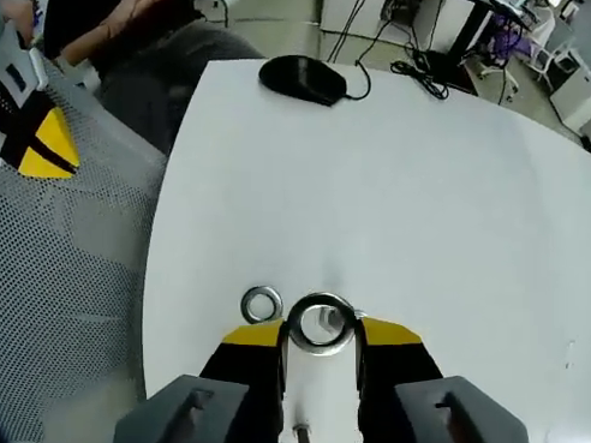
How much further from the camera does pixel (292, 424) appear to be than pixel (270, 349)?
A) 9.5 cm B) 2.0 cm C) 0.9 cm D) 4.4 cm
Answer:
A
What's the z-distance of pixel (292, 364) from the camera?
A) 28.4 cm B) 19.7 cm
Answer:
B
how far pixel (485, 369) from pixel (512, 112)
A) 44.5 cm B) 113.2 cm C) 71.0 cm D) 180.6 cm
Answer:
A
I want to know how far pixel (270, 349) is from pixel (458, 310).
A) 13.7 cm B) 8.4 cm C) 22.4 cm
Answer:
C
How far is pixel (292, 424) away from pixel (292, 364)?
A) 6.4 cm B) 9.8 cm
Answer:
A
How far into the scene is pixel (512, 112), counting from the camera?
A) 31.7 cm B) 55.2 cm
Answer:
A
